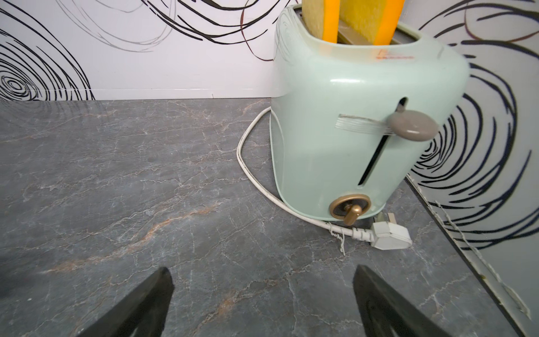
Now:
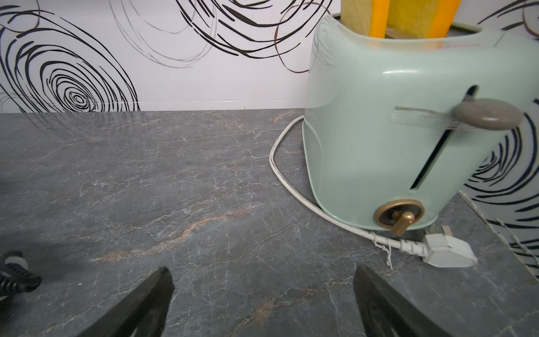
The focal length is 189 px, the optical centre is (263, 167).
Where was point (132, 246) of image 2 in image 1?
[89, 253]
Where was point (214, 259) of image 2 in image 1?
[179, 260]
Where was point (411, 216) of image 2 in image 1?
[358, 210]
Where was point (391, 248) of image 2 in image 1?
[344, 236]
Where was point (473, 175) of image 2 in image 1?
[420, 163]
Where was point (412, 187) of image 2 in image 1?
[359, 184]
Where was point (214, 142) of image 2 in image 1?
[179, 135]
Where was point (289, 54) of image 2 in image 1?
[256, 41]
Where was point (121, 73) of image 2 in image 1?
[66, 56]
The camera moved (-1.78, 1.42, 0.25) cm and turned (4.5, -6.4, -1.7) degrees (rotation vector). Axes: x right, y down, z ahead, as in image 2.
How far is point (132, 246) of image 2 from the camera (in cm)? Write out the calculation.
Same point in image 1: (89, 253)
Lens distortion: small, but non-square pixels can throw off triangulation
Estimated depth ≈ 20.7 cm
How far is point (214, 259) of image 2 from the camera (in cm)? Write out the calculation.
Same point in image 1: (179, 260)
Lens distortion: small, but non-square pixels can throw off triangulation
Estimated depth ≈ 19.4 cm
